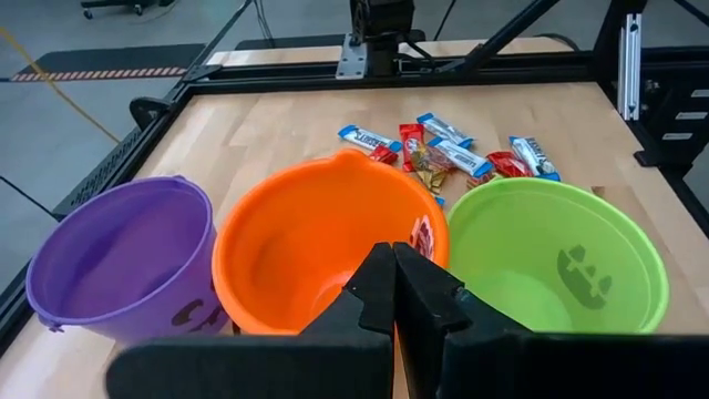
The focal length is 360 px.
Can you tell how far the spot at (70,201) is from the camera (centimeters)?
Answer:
90.4 centimeters
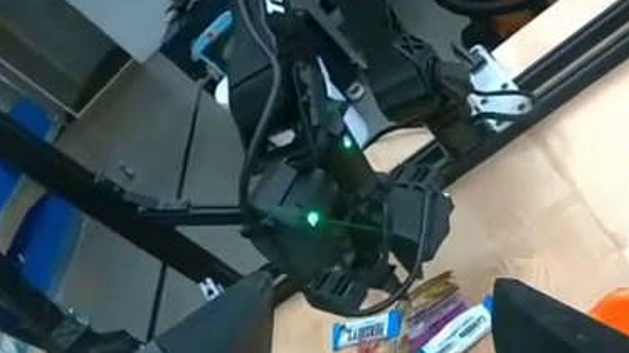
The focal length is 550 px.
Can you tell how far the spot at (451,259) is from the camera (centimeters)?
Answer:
58.8 centimeters
